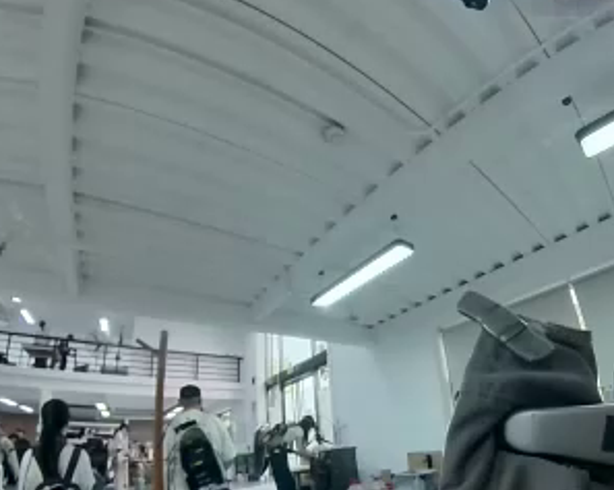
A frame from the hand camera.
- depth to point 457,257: 309 centimeters
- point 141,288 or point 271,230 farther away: Point 141,288
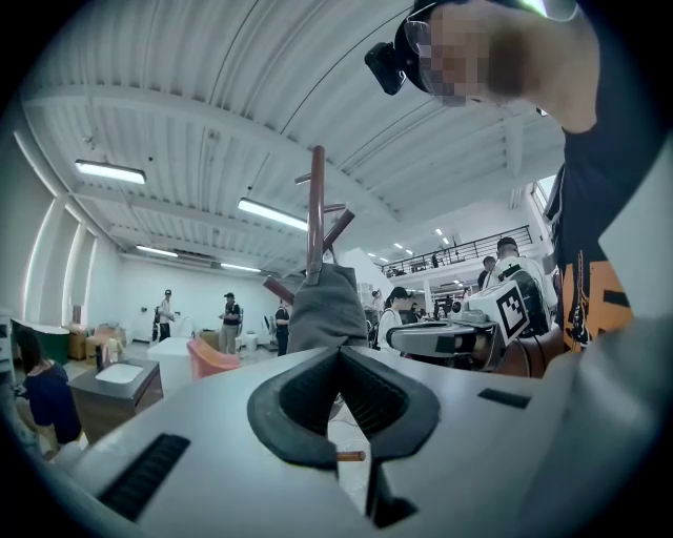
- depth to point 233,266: 442 centimeters
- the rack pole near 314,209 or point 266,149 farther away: Point 266,149
